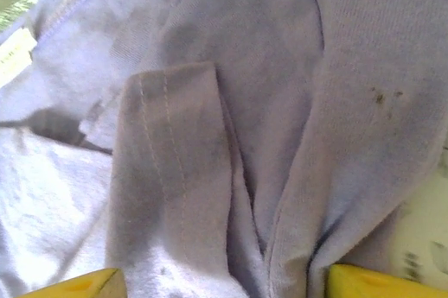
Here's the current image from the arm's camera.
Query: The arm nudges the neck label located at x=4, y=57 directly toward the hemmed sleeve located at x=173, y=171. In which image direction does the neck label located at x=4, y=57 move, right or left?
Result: right
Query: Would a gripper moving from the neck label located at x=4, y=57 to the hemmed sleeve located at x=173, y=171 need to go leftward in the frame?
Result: no
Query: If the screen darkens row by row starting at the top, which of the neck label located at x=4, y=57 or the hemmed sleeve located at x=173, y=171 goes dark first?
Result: the neck label
